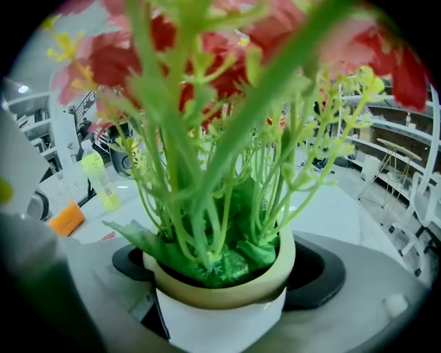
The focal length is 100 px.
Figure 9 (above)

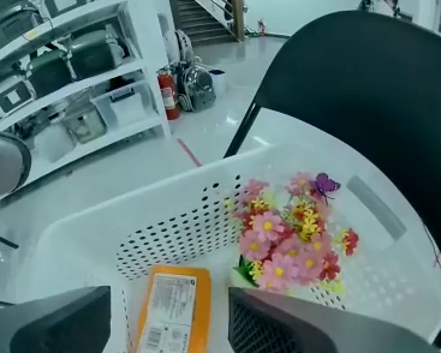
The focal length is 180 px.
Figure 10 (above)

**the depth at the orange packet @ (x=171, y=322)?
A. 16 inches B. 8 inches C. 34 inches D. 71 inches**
B.

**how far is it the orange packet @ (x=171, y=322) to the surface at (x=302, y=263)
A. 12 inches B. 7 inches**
B.

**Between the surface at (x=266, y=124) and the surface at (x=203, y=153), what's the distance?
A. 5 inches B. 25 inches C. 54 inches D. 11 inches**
B.

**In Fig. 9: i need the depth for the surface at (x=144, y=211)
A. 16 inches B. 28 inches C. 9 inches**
C.

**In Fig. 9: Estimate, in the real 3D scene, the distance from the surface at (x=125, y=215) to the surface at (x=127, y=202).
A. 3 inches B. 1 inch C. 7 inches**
A.

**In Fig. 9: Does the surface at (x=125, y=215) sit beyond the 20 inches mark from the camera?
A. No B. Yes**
A.

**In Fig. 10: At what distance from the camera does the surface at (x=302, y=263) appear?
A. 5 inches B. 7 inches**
B.

